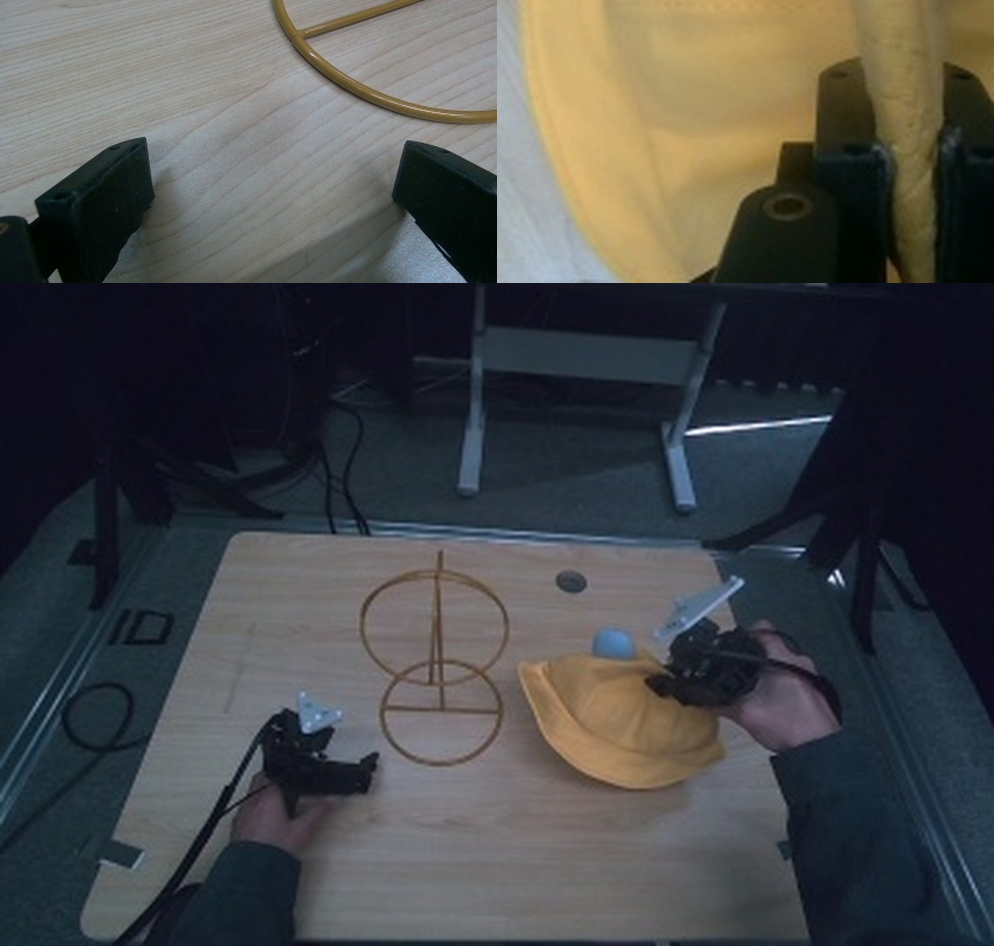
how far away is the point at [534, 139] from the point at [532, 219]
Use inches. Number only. 1.3
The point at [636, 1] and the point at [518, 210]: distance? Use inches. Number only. 5.4
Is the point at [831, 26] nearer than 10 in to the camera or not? Yep.
